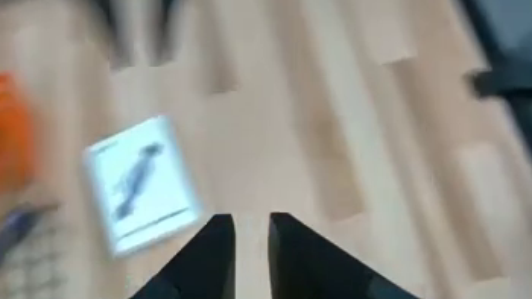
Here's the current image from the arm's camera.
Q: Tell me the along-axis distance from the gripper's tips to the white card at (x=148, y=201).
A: In the pointing direction, the distance still to close between the jaws and the white card at (x=148, y=201) is 319 mm.
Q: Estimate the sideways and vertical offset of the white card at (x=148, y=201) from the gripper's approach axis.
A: The in-plane displacement from the gripper axis to the white card at (x=148, y=201) amounts to 69 mm to the left and 145 mm down.
